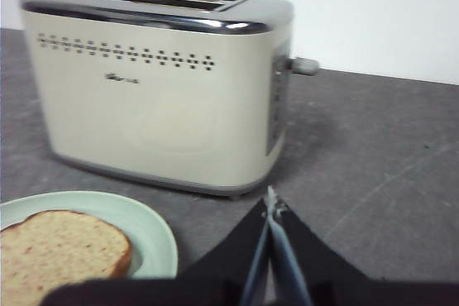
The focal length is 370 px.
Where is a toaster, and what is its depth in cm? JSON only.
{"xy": [162, 90], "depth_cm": 32.3}
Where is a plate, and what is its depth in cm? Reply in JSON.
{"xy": [155, 252], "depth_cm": 30.3}
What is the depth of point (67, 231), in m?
0.302
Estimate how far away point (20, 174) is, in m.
0.399
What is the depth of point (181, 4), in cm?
36.1
